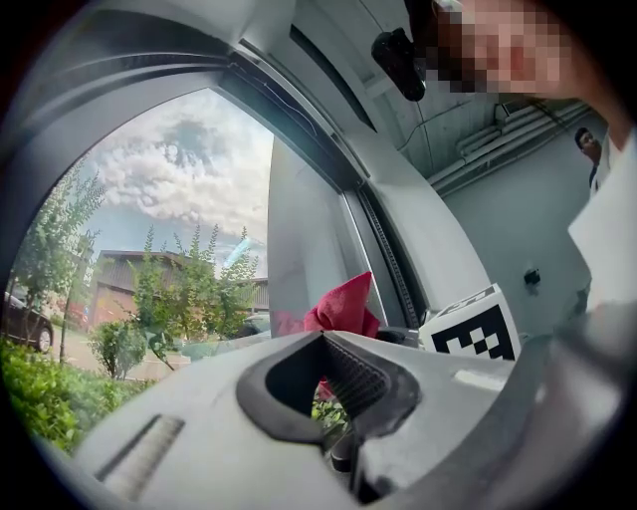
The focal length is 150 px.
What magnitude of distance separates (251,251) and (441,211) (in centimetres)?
231.7

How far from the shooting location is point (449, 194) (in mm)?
1669

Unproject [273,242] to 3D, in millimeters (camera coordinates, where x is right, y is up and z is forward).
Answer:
(-370, 96, 1167)

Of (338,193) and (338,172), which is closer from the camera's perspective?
(338,172)

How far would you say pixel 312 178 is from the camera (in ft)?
3.449

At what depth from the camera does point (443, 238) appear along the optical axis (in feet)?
1.423

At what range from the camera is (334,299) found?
0.166 metres

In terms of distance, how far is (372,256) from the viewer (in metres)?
0.510

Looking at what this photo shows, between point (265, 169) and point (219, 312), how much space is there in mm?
2242

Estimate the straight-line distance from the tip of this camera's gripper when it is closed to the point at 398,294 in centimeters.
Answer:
40.2

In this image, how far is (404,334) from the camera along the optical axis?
0.505 ft

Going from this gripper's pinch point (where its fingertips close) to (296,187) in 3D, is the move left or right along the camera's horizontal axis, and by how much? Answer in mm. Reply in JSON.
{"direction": "left", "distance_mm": 201}

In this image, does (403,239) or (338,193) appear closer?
(403,239)

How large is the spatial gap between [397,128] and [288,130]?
1.566 metres

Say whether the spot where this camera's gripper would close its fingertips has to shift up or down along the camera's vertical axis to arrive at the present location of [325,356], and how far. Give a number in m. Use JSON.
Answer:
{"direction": "down", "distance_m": 0.020}

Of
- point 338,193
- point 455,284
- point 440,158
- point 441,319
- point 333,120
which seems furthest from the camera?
point 440,158

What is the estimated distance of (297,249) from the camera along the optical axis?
3.029ft

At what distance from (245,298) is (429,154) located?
3.223 meters

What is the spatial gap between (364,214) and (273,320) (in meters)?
0.837

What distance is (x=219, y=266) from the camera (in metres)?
1.898

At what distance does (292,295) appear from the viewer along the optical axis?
33.29 inches

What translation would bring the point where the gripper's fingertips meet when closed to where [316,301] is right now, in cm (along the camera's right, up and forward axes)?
(-2.5, -17.2, 59.2)

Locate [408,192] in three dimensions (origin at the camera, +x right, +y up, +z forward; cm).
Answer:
(37.6, 26.1, 55.5)

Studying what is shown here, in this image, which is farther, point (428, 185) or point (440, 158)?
point (440, 158)

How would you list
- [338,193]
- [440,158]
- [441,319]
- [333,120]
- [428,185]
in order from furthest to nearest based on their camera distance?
[440,158]
[333,120]
[338,193]
[428,185]
[441,319]

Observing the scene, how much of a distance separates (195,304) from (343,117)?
8.334 feet

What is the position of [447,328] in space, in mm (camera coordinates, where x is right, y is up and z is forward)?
(84, -49, 75)
